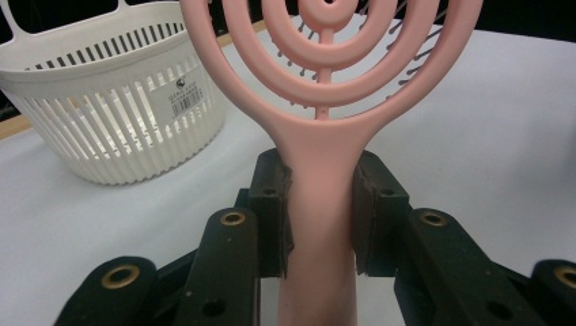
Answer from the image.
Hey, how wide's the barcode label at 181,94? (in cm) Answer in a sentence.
Measured across, the barcode label at 181,94 comes to 3 centimetres.

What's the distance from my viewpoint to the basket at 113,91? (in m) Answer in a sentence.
Relative to the camera, the basket at 113,91 sits at a depth of 0.19 metres.

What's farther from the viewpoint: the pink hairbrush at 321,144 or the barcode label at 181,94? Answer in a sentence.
Of the pink hairbrush at 321,144 and the barcode label at 181,94, the more distant from the viewpoint is the barcode label.

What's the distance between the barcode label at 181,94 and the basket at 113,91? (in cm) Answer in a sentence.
In the real scene, the barcode label at 181,94 and the basket at 113,91 are separated by 5 centimetres, point to point.

